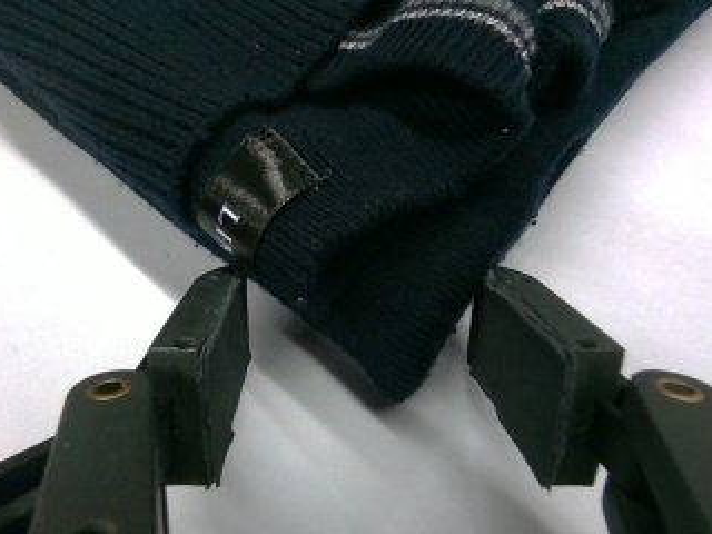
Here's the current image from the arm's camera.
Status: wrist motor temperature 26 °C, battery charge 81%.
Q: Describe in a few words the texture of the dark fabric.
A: Ribbed knit
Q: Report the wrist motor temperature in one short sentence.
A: The wrist motor temperature is 26 °C.
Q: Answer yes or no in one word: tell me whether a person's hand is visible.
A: No
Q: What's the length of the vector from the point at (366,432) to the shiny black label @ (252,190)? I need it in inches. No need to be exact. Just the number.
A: 2
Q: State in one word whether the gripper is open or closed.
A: Open
